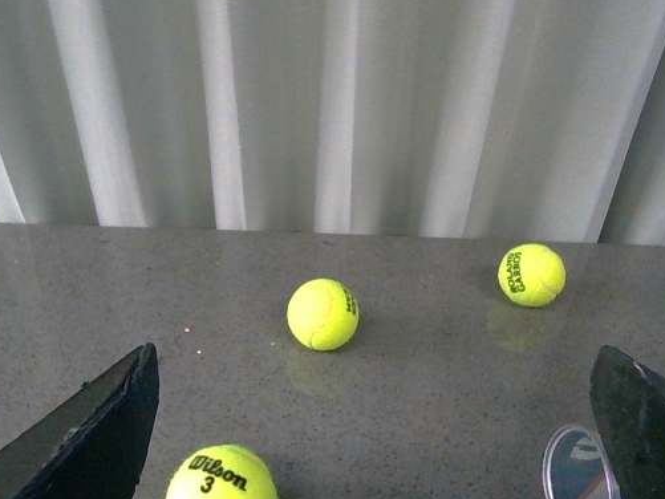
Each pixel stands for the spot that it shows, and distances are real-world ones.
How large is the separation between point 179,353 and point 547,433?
334 millimetres

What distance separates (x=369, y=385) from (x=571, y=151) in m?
0.417

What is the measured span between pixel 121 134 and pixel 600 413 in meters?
0.640

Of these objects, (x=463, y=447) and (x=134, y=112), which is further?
(x=134, y=112)

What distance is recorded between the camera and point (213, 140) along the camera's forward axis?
2.127 feet

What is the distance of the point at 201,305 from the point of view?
0.561m

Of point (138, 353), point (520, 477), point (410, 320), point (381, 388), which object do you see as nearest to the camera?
point (138, 353)

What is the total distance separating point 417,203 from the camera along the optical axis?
0.723 m

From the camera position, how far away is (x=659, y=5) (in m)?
0.566

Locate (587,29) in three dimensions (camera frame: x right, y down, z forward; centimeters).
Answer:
(28.8, -24.8, 60.2)

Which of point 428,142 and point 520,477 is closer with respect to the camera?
point 520,477

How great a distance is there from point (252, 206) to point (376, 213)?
0.164 metres

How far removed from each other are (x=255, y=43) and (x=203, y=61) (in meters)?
0.063

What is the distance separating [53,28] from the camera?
577 mm

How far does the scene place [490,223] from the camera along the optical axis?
733 millimetres

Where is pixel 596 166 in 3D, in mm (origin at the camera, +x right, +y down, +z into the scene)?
(334, -105, 674)

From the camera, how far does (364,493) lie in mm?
384

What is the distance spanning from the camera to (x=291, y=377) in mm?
479

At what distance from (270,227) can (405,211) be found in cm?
18.7

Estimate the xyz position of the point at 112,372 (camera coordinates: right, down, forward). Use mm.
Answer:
(-37, 21, 87)

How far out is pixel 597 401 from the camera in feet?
0.327

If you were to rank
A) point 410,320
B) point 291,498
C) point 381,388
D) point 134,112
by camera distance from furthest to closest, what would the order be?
1. point 134,112
2. point 410,320
3. point 381,388
4. point 291,498

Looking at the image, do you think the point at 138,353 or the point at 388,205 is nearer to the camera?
the point at 138,353
